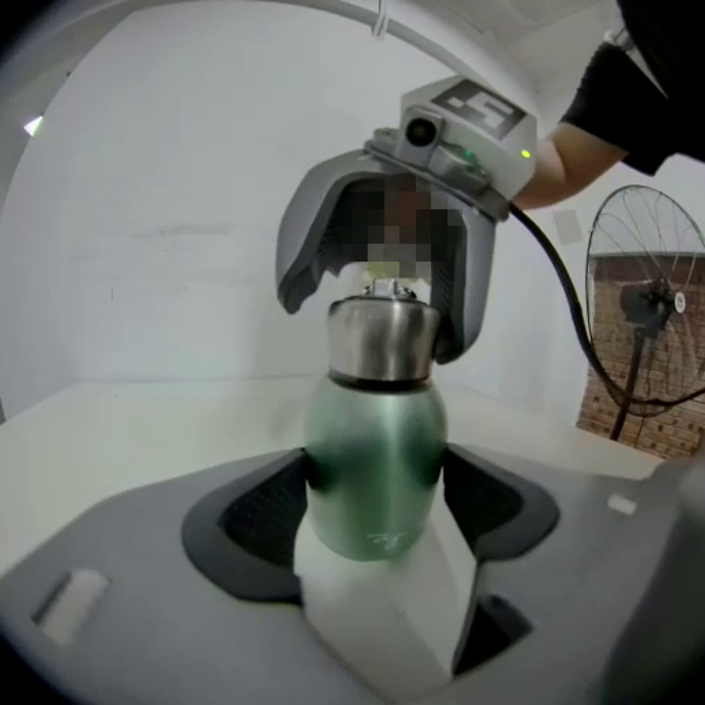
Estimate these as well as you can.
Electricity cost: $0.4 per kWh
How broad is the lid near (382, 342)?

The lid near (382, 342): about 5 cm.

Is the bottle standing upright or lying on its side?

The bottle is standing upright.

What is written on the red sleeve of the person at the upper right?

The sleeve is not red; it is black, and no writing can be seen on it.

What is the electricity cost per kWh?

$0.4 per kWh

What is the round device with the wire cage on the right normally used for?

It is a fan, normally used to blow air and cool people or a room.

